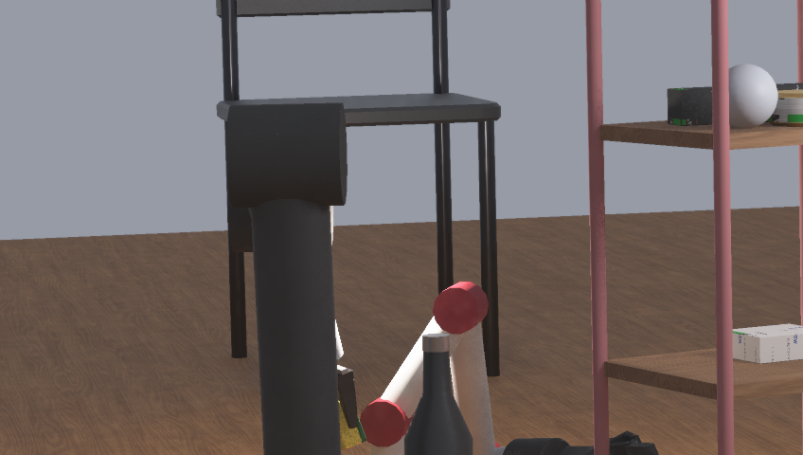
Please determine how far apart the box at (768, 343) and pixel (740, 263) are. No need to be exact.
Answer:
3.5 meters.
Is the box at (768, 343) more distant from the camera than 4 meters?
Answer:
No.
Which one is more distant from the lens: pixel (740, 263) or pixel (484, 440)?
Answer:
Pixel (740, 263).
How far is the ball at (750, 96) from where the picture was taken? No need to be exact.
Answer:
3.1 meters.
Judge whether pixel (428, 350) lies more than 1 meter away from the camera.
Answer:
Yes.
